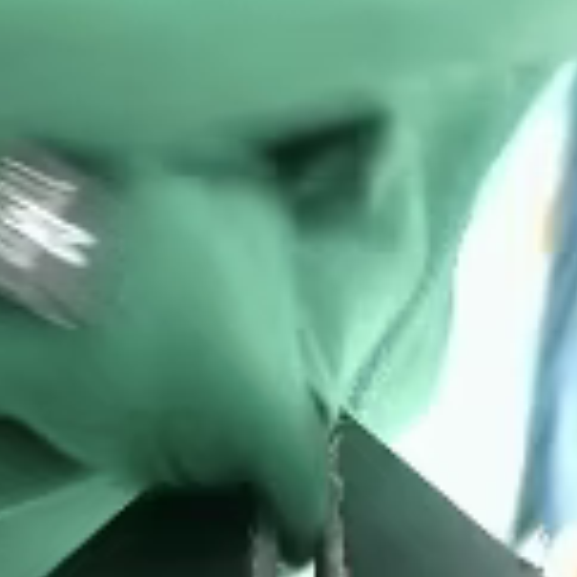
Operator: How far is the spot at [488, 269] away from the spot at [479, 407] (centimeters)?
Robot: I'd say 7.8 centimeters.
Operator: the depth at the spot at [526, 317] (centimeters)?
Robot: I'd estimate 64.1 centimeters.
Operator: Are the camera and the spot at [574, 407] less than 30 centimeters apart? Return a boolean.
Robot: False
